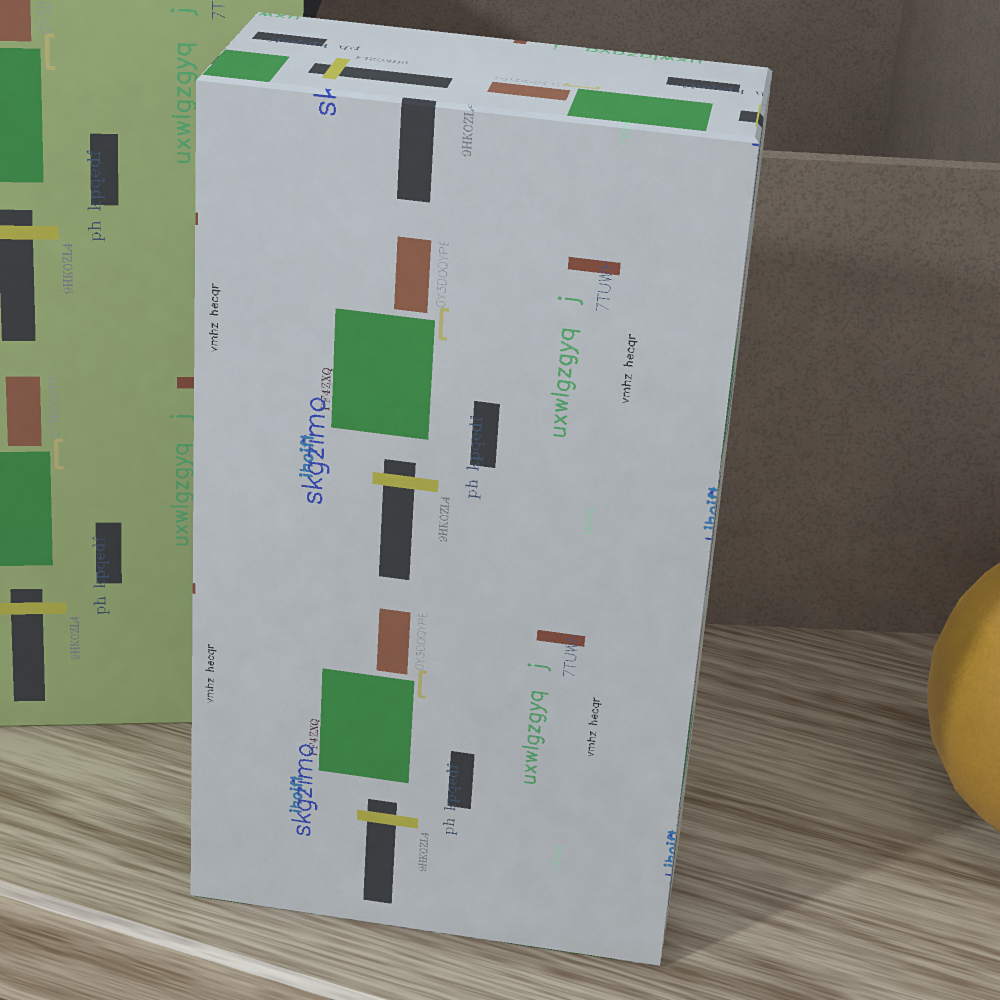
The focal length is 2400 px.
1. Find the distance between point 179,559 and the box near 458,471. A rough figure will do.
Around 4 inches, point to point.
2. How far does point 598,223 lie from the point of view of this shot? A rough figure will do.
Its depth is about 16 inches.
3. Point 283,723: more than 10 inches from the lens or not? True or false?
true
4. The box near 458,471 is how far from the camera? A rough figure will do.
Its depth is about 17 inches.
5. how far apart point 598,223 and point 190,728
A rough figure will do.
Approximately 7 inches.
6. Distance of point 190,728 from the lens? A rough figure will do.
Close to 21 inches.
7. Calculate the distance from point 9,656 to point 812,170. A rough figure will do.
Estimated: 8 inches.
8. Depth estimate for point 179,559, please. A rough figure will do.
20 inches, roughly.
